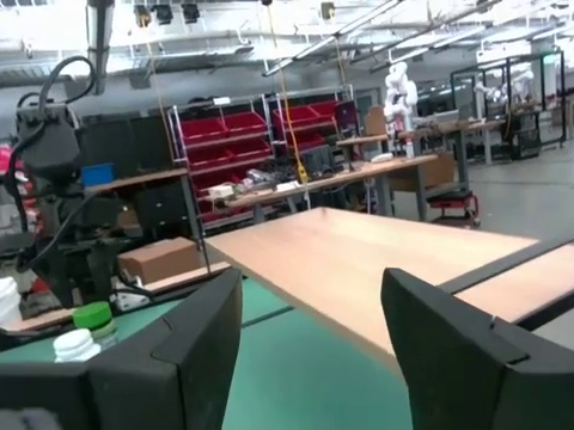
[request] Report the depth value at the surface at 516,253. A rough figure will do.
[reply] 0.3m
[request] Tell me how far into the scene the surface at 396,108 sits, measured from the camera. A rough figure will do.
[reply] 3.3m
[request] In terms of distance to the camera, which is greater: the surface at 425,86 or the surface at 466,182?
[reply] The surface at 425,86
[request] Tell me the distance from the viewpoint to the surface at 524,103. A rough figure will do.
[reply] 5.1m
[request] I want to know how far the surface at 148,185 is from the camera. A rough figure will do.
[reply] 3.6m
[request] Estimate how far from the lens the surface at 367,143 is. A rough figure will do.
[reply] 3.8m
